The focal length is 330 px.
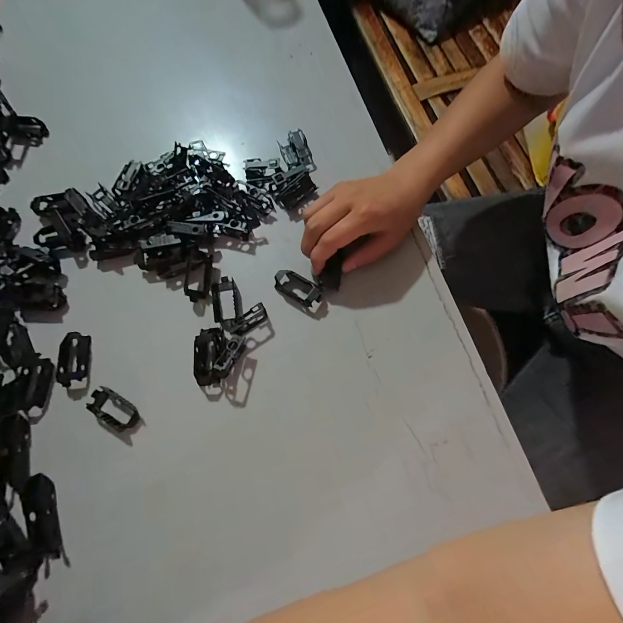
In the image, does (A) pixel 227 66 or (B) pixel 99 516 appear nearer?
(B) pixel 99 516

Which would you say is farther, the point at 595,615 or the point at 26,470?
the point at 26,470

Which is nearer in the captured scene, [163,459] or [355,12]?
[163,459]

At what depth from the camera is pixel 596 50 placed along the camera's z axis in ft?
0.727

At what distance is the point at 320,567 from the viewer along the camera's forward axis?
0.263 meters

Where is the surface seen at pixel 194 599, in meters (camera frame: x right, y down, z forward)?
(-0.090, 0.220, 0.251)

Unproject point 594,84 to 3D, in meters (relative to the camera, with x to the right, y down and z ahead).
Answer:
(0.197, -0.158, 0.231)

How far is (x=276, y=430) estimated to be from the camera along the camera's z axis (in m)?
0.323

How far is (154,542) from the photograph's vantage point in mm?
273

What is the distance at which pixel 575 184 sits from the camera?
9.79 inches

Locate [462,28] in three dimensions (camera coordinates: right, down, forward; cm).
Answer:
(34.7, -64.8, 76.2)

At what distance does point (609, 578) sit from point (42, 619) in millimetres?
367

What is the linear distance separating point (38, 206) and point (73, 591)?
372 millimetres

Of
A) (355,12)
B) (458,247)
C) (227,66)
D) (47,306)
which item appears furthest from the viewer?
(227,66)

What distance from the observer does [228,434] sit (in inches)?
12.55

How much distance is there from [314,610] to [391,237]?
0.287 metres

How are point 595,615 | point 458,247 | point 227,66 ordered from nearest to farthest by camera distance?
point 595,615, point 458,247, point 227,66

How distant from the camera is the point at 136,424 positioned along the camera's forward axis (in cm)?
29.7

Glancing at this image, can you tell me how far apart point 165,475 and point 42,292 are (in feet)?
0.739

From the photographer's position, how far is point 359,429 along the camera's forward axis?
31.5cm

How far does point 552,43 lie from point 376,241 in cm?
20.0

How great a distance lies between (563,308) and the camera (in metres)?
0.266

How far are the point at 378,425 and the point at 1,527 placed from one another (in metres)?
0.327
